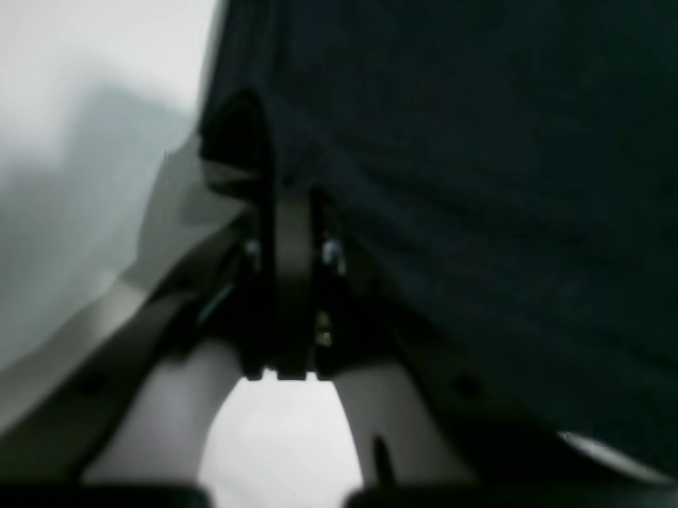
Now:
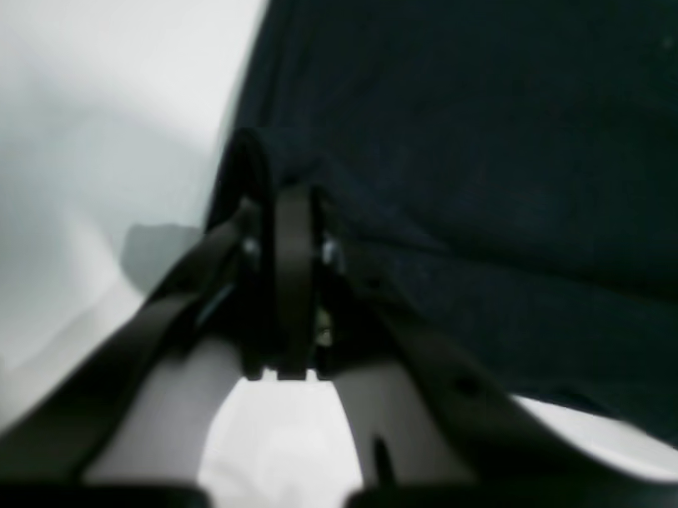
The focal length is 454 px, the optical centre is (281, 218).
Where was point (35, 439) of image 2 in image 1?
on the gripper
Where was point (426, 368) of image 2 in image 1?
on the gripper
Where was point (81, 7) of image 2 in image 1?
out of view
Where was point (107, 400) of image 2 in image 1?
on the gripper
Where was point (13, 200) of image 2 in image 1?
out of view
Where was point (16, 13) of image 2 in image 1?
out of view
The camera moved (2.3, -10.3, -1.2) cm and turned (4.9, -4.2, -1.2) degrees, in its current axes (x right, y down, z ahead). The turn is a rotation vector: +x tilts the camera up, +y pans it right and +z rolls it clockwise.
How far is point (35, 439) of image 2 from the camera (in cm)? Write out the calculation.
Same point in image 1: it moves with the camera, so can't triangulate
Estimated depth ≈ 5.2 cm
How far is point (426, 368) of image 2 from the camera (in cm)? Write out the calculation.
Same point in image 1: it moves with the camera, so can't triangulate
Estimated depth ≈ 6.4 cm
